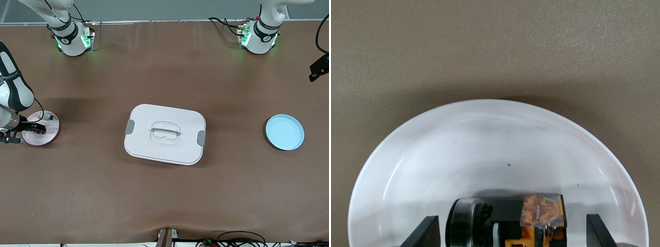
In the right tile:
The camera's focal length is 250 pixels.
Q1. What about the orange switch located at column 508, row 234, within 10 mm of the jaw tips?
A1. no

